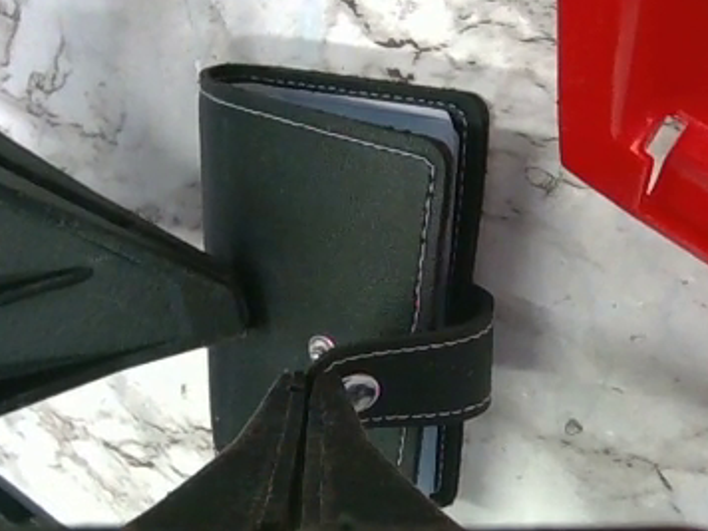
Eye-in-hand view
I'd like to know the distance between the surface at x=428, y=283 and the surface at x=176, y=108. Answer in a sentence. The distance from the surface at x=428, y=283 to the surface at x=176, y=108 is 4.1 inches.
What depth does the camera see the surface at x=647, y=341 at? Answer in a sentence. In this image, the depth of the surface at x=647, y=341 is roughly 6.1 inches.
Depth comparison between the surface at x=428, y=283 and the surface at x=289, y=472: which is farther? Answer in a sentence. Looking at the surface at x=428, y=283 and the surface at x=289, y=472, the one further back is the surface at x=428, y=283.
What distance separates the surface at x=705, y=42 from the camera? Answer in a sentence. The surface at x=705, y=42 lies at roughly 3.8 inches from the camera.
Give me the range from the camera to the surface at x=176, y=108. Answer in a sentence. The camera depth at the surface at x=176, y=108 is 8.5 inches.
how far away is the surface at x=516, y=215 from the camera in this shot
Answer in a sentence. The image puts the surface at x=516, y=215 at a depth of 6.5 inches.
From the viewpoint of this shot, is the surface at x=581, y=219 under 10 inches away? yep
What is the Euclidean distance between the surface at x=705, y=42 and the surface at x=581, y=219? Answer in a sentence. Between the surface at x=705, y=42 and the surface at x=581, y=219, the distance is 2.4 inches.
